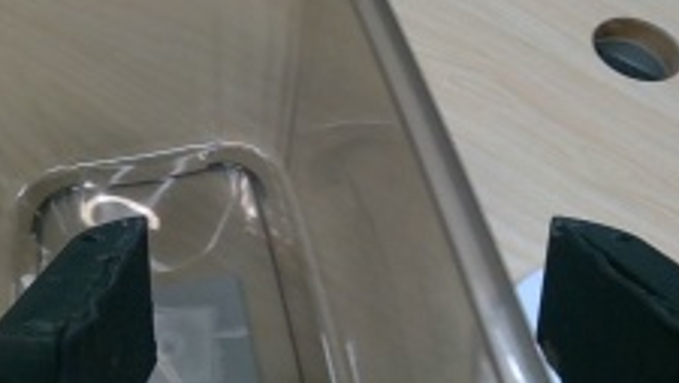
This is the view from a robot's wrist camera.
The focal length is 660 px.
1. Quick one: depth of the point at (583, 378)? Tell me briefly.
I'd estimate 9 centimetres.
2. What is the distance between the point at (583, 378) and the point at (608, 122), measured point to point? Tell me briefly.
They're about 28 centimetres apart.
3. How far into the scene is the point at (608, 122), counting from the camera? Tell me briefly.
Estimated at 35 centimetres.
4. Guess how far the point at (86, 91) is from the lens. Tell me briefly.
27 centimetres.
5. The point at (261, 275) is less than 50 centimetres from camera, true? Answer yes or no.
Yes.
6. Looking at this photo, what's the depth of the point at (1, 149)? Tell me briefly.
That's 28 centimetres.
